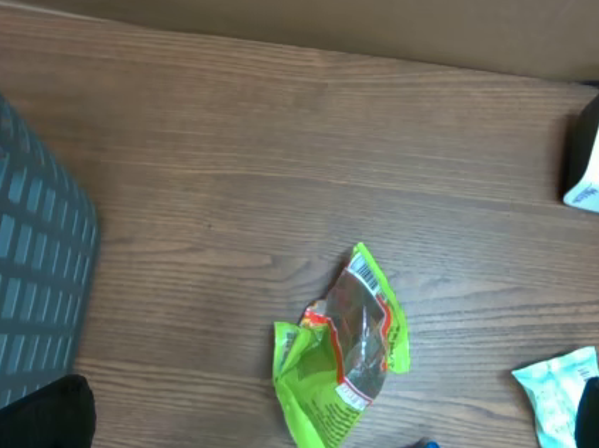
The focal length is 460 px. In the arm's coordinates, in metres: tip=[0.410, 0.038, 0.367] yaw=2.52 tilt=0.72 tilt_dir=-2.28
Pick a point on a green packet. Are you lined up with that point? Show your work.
Green packet: at (338, 350)
Going straight down, the gripper lands at: (300, 372)
Offset right in the picture ≈ 0.033 m
Offset up in the picture ≈ 0.019 m
Picture right, in the arm's axes = (cos(yaw), sin(yaw)) = (cos(2.52), sin(2.52)) = (-0.813, 0.582)
Picture up, in the arm's axes = (-sin(yaw), cos(yaw)) = (-0.582, -0.813)
Move = offset right * picture right + offset up * picture up = 0.033 * (-0.813, 0.582) + 0.019 * (-0.582, -0.813) = (-0.038, 0.004) m
Goal = tip + move = (0.410, 0.038) + (-0.038, 0.004) = (0.372, 0.042) m
Length of the move = sqrt((-0.038)^2 + 0.004^2) = 0.038 m
Lined up (within 0.02 m)? 0.038 >= 0.02, so no
